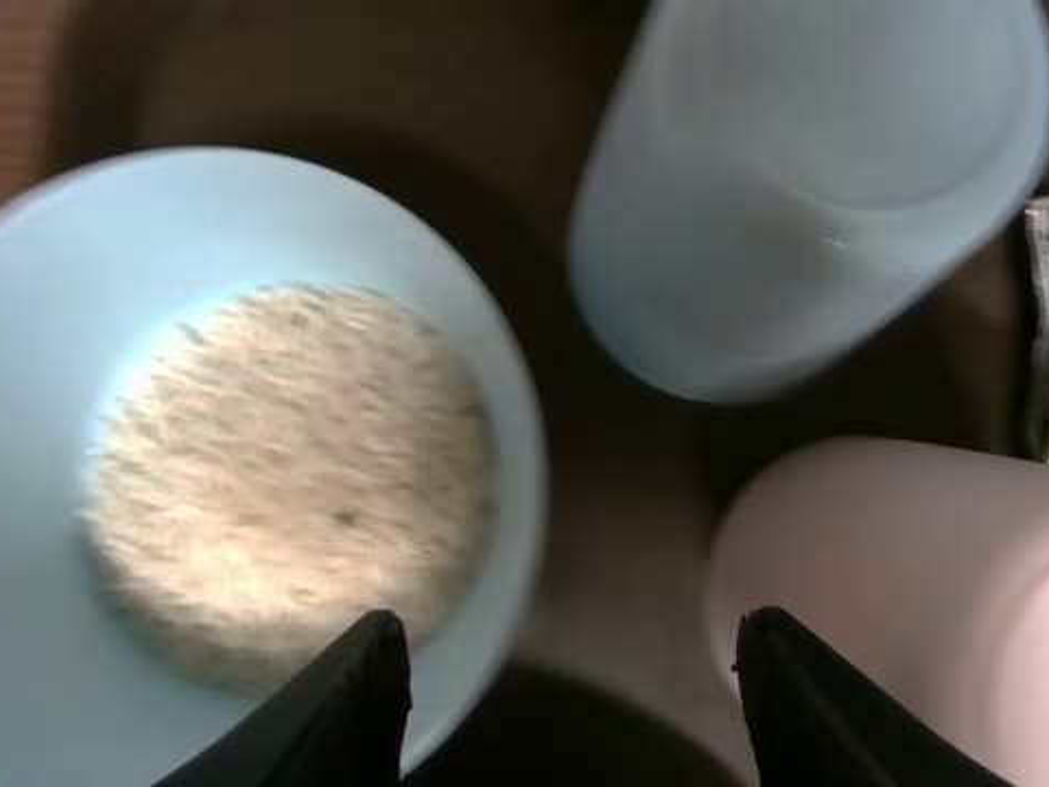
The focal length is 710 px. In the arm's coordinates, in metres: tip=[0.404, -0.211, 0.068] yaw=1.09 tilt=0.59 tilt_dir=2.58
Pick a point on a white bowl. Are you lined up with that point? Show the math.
White bowl: pixel (29, 691)
Spot straight below the gripper: (555, 576)
Gap right in the image ≈ -0.099 m
Gap up in the image ≈ -0.018 m
Image right, in the arm's axes = (cos(yaw), sin(yaw)) = (cos(1.09), sin(1.09)) = (0.462, 0.887)
Image up, in the arm's axes = (-sin(yaw), cos(yaw)) = (-0.887, 0.462)
Move = gap right × image right + gap up × image up = -0.099 × (0.462, 0.887) + (-0.018) × (-0.887, 0.462) = (-0.030, -0.096) m
Goal = tip + move = (0.404, -0.211) + (-0.030, -0.096) = (0.374, -0.307) m
Length of the move = √((-0.030)² + (-0.096)²) = 0.101 m
Lined up (within 0.02 m)? 0.101 ≥ 0.02, so no
